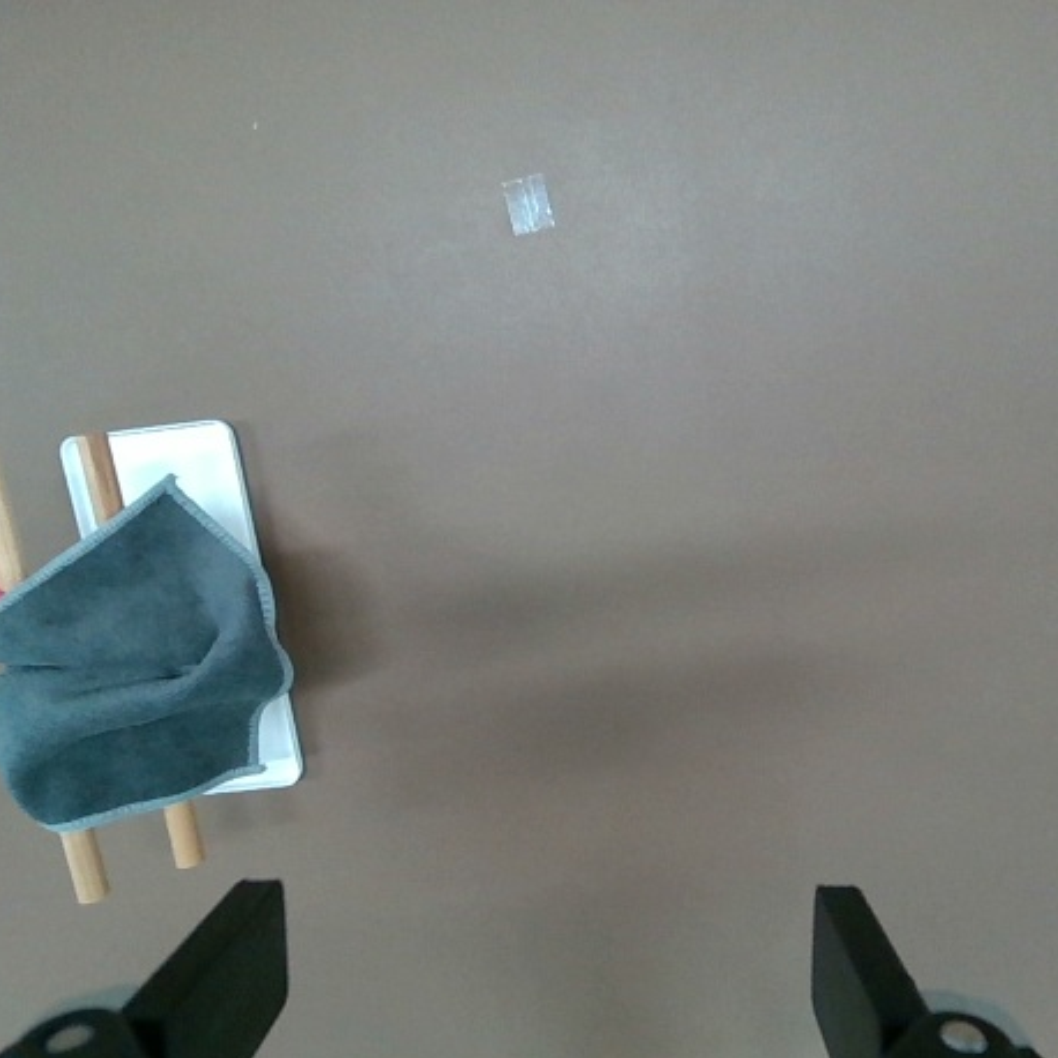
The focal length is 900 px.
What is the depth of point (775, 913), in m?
0.598
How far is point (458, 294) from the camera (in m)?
0.518
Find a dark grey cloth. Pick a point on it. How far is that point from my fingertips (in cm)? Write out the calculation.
Where the fingertips would meet: pixel (554, 902), depth ≈ 16.4 cm
Dark grey cloth: pixel (137, 647), depth ≈ 43.3 cm
Forward = object depth − fingertip depth = 43.3 − 16.4 = 26.9 cm
Right of the fingertips ≈ -22.0 cm
Down from the fingertips ≈ -2.2 cm
Straight-line distance = √(forward² + right² + down²) = √(26.9² + (-22.0)² + (-2.2)²) = 34.8 cm
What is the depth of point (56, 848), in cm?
59.4
